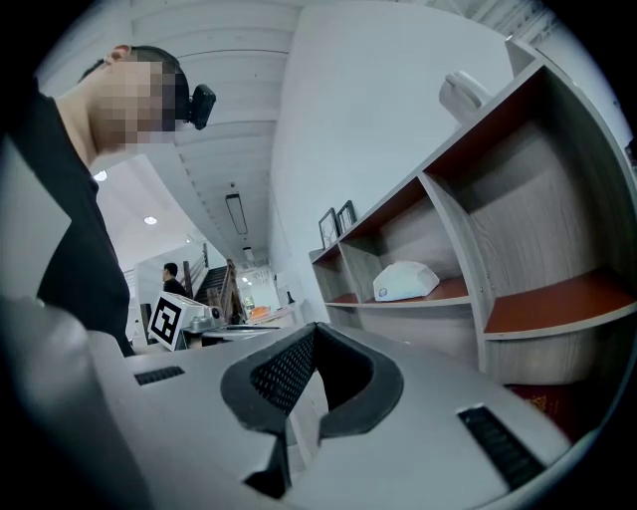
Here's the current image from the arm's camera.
How far is it from the spot at pixel x=261, y=309 over to the tissue pack at x=405, y=281, in meters? Answer in JSON.

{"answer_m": 1.157}

Which object has the greater depth, the tissue pack at x=405, y=281 or the spot at pixel x=289, y=231? Answer in JSON.

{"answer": "spot at pixel x=289, y=231"}

How far back from the lens is the spot at pixel x=324, y=300, in meters? Answer in JSON.

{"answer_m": 0.714}

Quick one: depth of the spot at pixel x=346, y=252, in meters? Answer in JSON.

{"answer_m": 0.472}

Can you tell how far the spot at pixel x=264, y=342 is from the camera, in meters? Answer in JSON.

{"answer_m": 0.079}

Which one is closer to the lens, the spot at pixel x=237, y=190 or the spot at pixel x=261, y=309, in this image? Answer in JSON.

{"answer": "spot at pixel x=261, y=309"}

